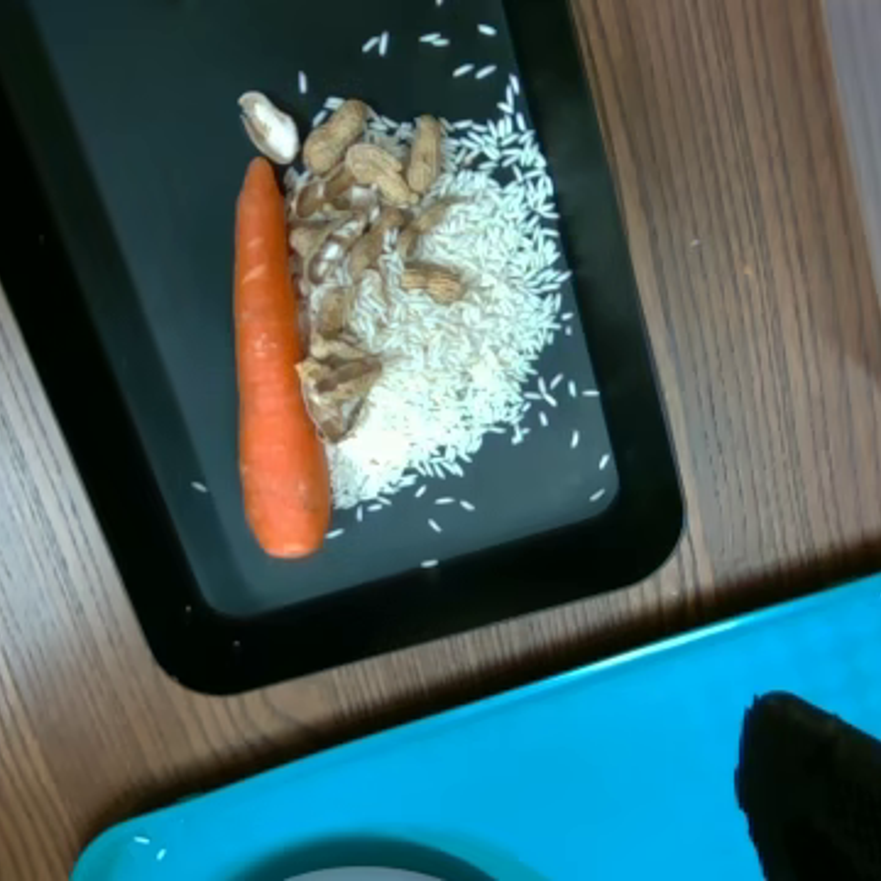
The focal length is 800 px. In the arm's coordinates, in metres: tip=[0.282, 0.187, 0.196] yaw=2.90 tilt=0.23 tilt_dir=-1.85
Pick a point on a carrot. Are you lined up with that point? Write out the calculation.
Carrot: pixel (282, 463)
Spot straight below the gripper: (359, 425)
Error right in the image ≈ -0.026 m
Error up in the image ≈ -0.013 m
Image right, in the arm's axes = (cos(yaw), sin(yaw)) = (cos(2.90), sin(2.90)) = (-0.971, 0.239)
Image up, in the arm's axes = (-sin(yaw), cos(yaw)) = (-0.239, -0.971)
Move = error right × image right + error up × image up = -0.026 × (-0.971, 0.239) + (-0.013) × (-0.239, -0.971) = (0.028, 0.006) m
Target = tip + move = (0.282, 0.187) + (0.028, 0.006) = (0.310, 0.193) m
Length of the move = √(0.028² + 0.006²) = 0.029 m
Lined up (within 0.02 m)? 0.029 ≥ 0.02, so no
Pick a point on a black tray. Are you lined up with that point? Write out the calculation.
Black tray: pixel (72, 84)
Spot straight below the gripper: (359, 425)
Error right in the image ≈ -0.099 m
Error up in the image ≈ 0.112 m
Image right, in the arm's axes = (cos(yaw), sin(yaw)) = (cos(2.90), sin(2.90)) = (-0.971, 0.239)
Image up, in the arm's axes = (-sin(yaw), cos(yaw)) = (-0.239, -0.971)
Move = error right × image right + error up × image up = -0.099 × (-0.971, 0.239) + 0.112 × (-0.239, -0.971) = (0.069, -0.132) m
Target = tip + move = (0.282, 0.187) + (0.069, -0.132) = (0.351, 0.055) m
Length of the move = √(0.069² + (-0.132)²) = 0.149 m
Lined up (within 0.02 m)? 0.149 ≥ 0.02, so no
